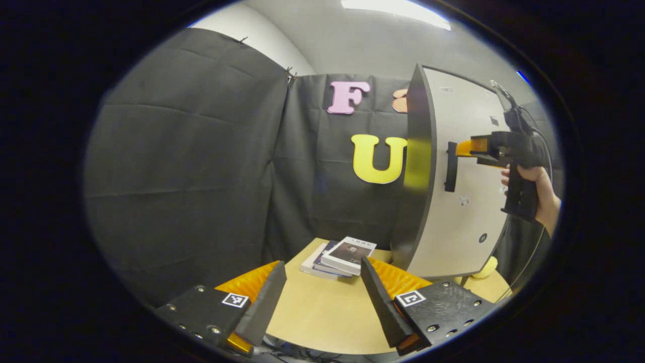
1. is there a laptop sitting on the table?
no, there's no laptop to be seen on the table.
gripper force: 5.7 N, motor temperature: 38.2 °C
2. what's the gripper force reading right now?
5.7 N
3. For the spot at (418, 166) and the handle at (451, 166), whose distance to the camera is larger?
The spot at (418, 166)
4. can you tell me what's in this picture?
a fisheye view over a gripper's two orange and black jaws shows a light wooden table with some books, a grey cabinet whose handle is being gripped by a second hand-held gripper, and colourful letters on a black curtain.
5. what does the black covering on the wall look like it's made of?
it looks like fabric, hung up like a curtain.
